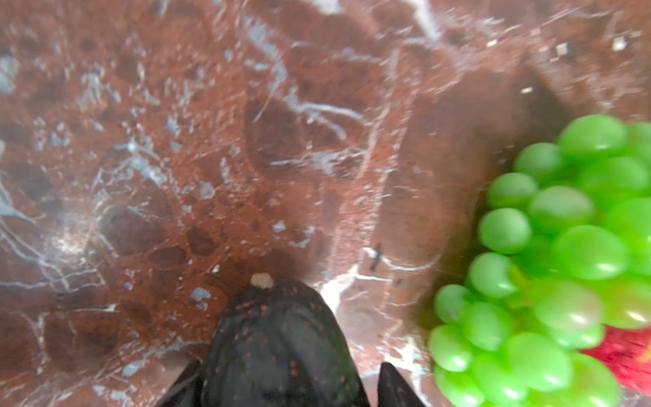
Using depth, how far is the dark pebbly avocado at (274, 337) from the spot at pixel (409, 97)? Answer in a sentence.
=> The dark pebbly avocado at (274, 337) and the spot at pixel (409, 97) are 3.9 in apart.
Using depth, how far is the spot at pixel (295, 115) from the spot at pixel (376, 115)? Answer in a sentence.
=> The spot at pixel (295, 115) and the spot at pixel (376, 115) are 1.3 in apart.
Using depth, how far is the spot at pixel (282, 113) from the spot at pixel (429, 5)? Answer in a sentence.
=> The spot at pixel (282, 113) and the spot at pixel (429, 5) are 2.8 in apart.
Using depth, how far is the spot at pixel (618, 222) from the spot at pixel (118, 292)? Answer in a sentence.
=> The spot at pixel (618, 222) and the spot at pixel (118, 292) are 6.9 in apart.
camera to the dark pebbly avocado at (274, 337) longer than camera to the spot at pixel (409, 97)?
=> No.
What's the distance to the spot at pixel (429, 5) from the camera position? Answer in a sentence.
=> The camera's distance to the spot at pixel (429, 5) comes out to 4.7 in.
